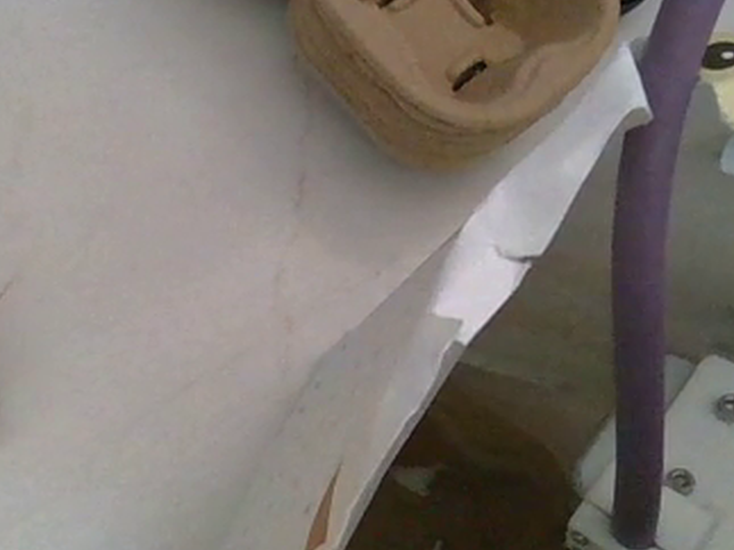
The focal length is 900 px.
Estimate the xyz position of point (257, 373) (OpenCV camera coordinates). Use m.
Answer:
(-0.043, 0.038, 0.347)

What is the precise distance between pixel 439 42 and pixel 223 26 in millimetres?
96

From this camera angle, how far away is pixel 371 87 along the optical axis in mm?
322

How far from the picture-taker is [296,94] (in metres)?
0.388

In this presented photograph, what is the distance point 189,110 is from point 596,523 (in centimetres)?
25.8

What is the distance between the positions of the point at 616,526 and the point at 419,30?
243 millimetres

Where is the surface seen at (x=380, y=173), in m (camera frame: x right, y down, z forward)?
(0.005, -0.043, 0.386)

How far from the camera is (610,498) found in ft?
0.579

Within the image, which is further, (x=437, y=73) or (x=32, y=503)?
(x=437, y=73)

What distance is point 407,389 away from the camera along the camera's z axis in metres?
0.084

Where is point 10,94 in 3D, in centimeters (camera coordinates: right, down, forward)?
(-14.7, -7.4, 35.6)

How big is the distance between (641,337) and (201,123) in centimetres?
27.4

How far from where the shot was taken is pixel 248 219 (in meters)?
0.365

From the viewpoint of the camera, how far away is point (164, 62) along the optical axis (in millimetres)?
377

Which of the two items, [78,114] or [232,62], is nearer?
[78,114]

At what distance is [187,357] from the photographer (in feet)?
1.123

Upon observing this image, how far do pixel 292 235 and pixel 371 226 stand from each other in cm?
3.4

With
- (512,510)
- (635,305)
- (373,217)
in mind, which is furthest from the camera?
(373,217)

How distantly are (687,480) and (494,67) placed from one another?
21.8 cm

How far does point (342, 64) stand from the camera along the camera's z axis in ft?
1.074

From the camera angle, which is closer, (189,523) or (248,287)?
(189,523)

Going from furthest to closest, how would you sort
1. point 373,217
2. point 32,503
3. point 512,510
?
point 373,217 → point 512,510 → point 32,503

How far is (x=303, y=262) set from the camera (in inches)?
14.40
